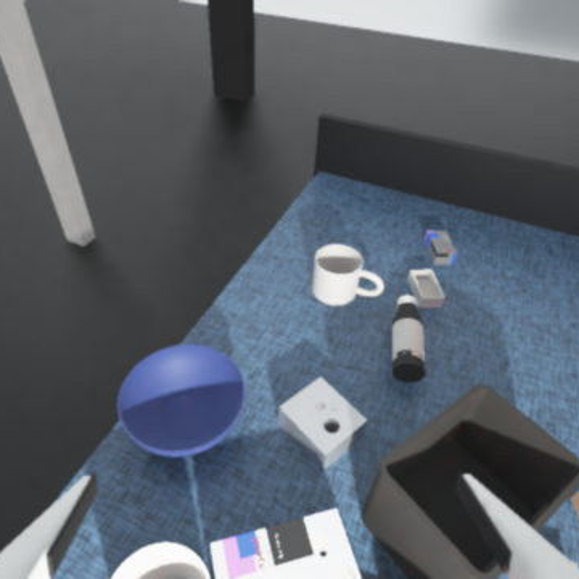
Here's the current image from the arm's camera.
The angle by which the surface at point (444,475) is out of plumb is 90 degrees.
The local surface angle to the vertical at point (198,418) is 90 degrees.
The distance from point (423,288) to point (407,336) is 15.9 cm.
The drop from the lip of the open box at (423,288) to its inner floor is 1.8 cm.
